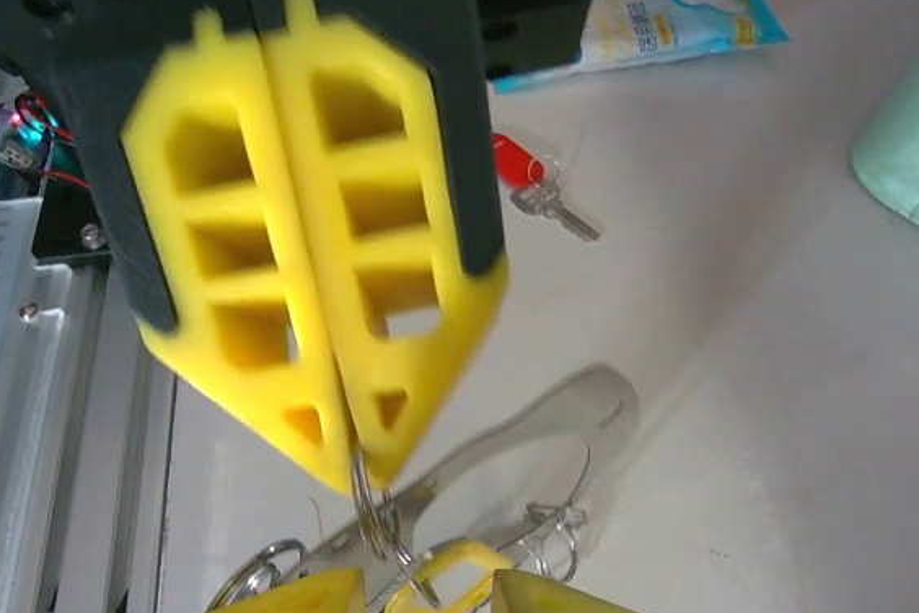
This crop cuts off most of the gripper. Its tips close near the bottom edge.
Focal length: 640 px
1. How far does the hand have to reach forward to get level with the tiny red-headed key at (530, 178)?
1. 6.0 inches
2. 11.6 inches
2
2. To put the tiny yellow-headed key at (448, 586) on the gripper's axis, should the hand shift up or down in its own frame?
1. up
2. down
2
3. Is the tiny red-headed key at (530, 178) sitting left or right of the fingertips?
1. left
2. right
2
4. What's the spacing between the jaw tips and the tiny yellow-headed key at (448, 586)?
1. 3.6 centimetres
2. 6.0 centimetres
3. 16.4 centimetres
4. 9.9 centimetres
3
